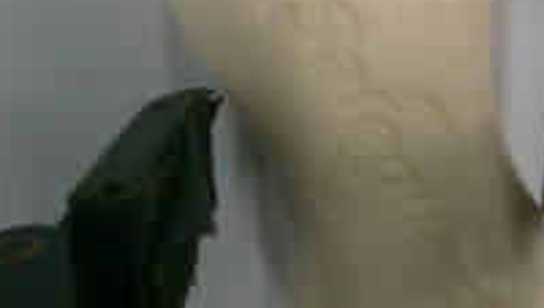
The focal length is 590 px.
Is the gap between the camera and point [104, 273] smaller than 0.04 meters? Reply YES or NO. Answer: NO
Where along the depth axis is point [344, 208], counting from the camera? A rough figure will do. Answer: 0.11 meters
Depth estimate for point [428, 263], please. A rough figure will do. Answer: 0.11 meters
Point [433, 189] is how far from the camera? A rough figure will do. Answer: 0.10 meters
For this image, is point [12, 249] less than 0.033 meters away from the camera? Reply YES or NO. Answer: NO
please estimate depth for point [284, 243]
A rough figure will do. Answer: 0.13 meters
Point [112, 36] closer than 0.05 meters to the lens? Reply YES or NO. Answer: NO
